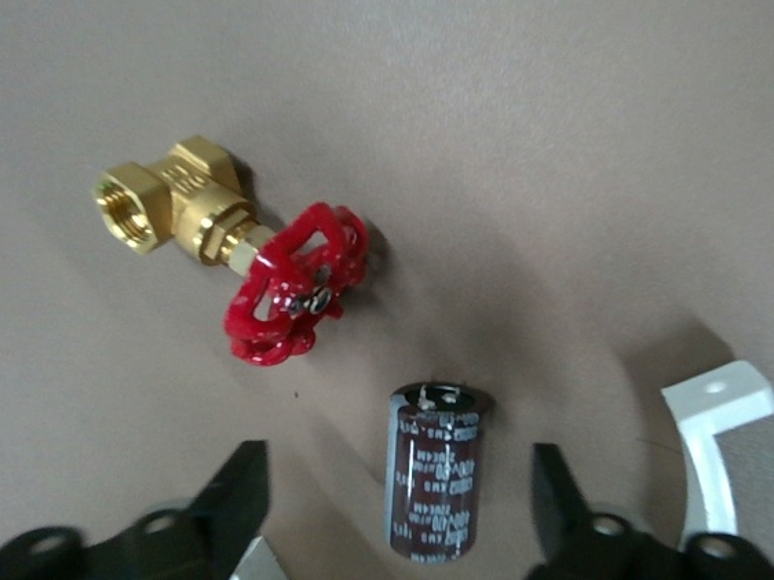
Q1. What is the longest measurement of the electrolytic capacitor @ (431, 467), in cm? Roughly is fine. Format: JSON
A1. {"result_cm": 5}

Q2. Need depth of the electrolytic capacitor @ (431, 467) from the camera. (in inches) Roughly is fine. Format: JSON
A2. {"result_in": 6}

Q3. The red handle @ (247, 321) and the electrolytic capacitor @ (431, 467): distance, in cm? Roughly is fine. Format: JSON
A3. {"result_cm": 7}

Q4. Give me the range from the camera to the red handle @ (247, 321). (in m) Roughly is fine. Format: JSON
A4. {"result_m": 0.13}

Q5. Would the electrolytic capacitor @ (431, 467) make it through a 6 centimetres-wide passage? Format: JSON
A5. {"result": true}

